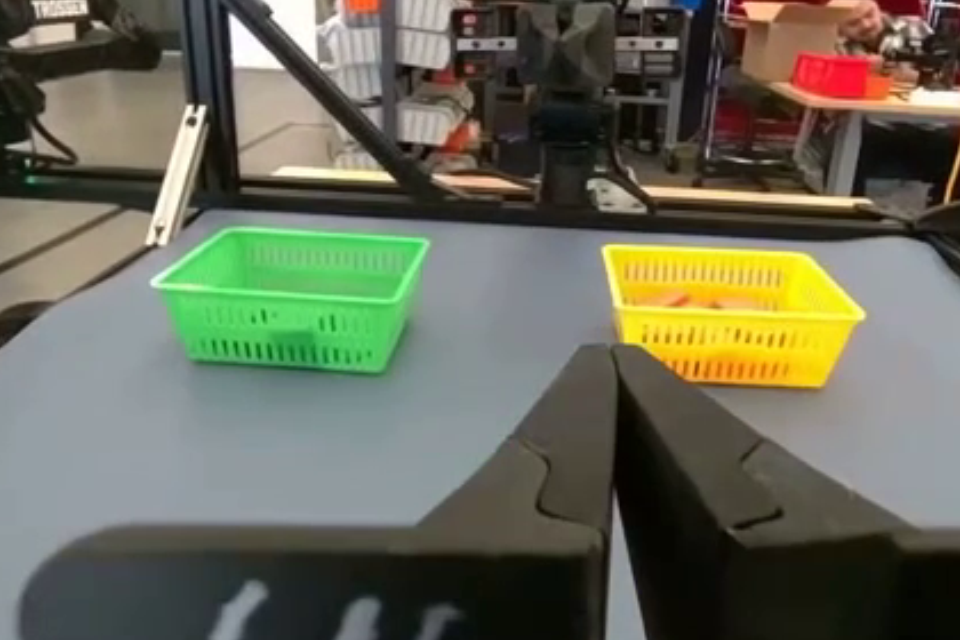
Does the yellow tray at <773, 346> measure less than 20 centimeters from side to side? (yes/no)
yes
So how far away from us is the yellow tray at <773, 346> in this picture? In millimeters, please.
444
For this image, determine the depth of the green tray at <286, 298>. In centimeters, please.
42.7
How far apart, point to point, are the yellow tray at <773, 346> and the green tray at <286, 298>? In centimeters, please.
28.8
